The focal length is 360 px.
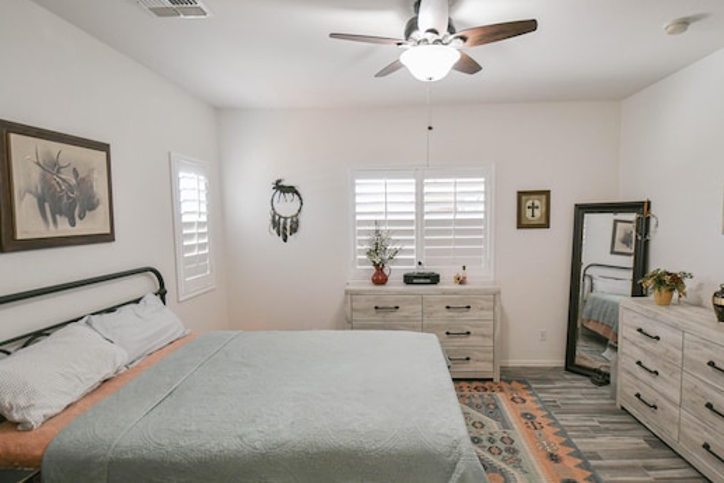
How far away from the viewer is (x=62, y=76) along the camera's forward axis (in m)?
2.29

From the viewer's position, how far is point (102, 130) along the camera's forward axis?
2.58 meters

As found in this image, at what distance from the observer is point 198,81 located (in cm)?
329

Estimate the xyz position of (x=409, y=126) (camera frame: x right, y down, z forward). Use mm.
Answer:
(544, -1257, 3885)

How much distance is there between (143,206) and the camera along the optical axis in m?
2.98

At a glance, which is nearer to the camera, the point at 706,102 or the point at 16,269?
the point at 16,269

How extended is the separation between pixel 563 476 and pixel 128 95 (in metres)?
4.04

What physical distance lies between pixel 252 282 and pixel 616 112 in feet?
14.4

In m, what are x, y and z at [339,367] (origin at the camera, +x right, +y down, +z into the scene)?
(-0.13, 0.79, 2.23)

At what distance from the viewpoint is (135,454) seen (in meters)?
1.53

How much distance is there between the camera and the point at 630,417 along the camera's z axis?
276cm

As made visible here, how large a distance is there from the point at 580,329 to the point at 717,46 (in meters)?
2.64

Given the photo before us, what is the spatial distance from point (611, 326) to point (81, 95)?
4.64m

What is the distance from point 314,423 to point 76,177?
6.91 ft

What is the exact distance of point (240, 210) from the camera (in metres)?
4.16

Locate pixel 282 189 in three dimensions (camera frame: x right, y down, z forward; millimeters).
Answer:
(-866, -575, 4065)

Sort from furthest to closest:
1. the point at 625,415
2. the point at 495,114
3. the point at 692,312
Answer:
1. the point at 495,114
2. the point at 625,415
3. the point at 692,312

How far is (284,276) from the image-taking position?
4162 millimetres

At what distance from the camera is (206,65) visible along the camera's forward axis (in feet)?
9.52

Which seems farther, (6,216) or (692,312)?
(692,312)

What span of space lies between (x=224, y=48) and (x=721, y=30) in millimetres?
3308

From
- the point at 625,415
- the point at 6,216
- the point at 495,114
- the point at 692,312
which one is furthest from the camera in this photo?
the point at 495,114
